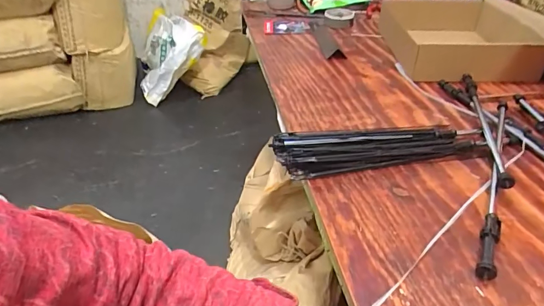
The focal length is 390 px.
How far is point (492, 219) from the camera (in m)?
0.55
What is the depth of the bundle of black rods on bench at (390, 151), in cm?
59.8
